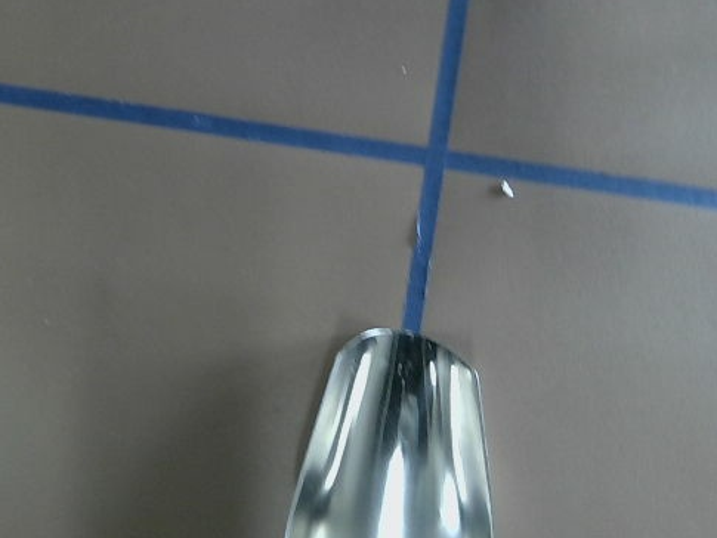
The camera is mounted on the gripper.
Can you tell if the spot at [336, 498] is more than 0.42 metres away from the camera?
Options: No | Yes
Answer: No
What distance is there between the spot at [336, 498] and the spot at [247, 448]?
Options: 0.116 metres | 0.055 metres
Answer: 0.055 metres
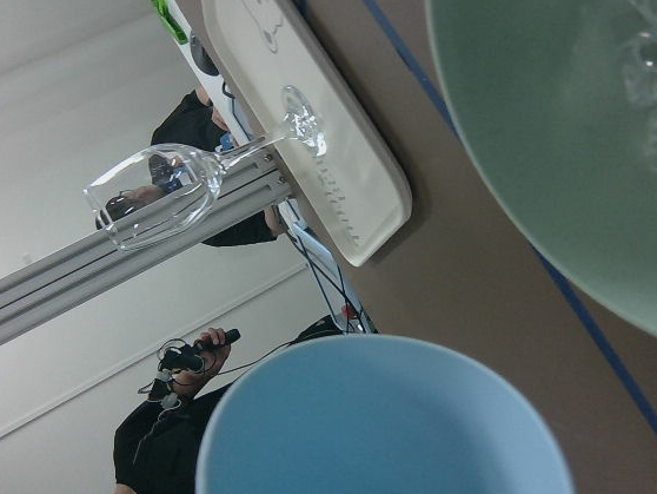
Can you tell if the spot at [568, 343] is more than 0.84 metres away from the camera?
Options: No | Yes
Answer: No
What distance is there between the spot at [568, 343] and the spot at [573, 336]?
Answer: 0.011 metres
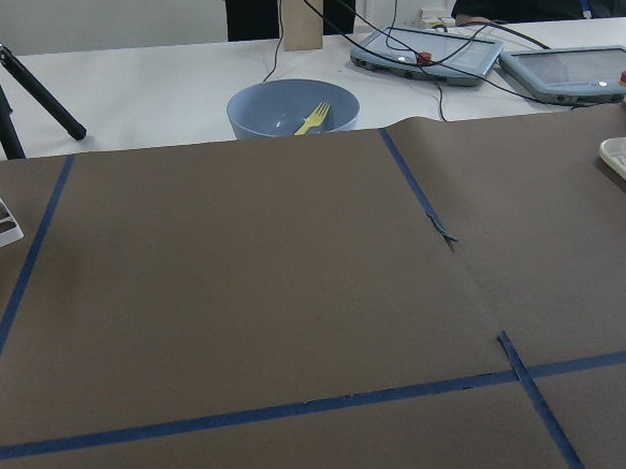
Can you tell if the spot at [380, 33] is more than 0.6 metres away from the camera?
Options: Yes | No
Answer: Yes
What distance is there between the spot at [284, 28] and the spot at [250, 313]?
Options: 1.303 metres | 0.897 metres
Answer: 0.897 metres
